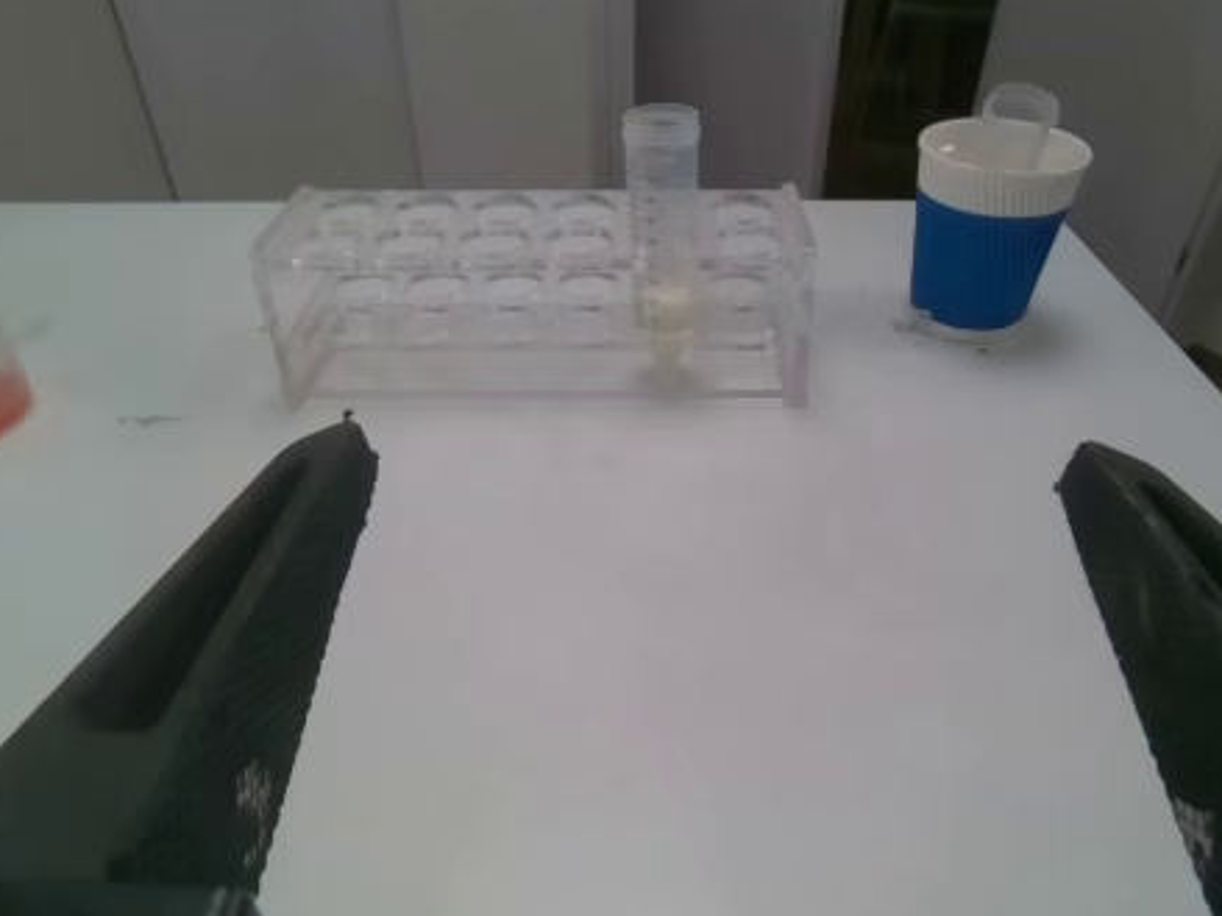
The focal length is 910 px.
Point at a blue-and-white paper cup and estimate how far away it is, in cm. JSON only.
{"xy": [1017, 210], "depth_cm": 40.6}
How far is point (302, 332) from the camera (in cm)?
40.9
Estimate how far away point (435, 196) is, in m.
0.43
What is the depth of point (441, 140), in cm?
129.2
